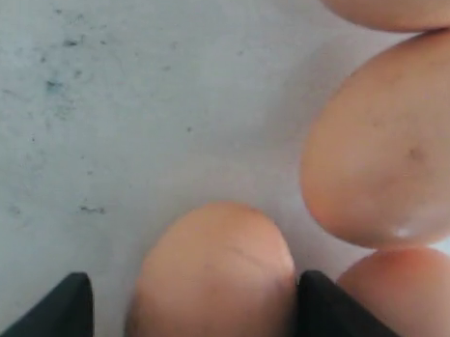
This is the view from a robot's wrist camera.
How far away is the brown egg at (416, 289) from the hand's fingertips? 2.0 inches
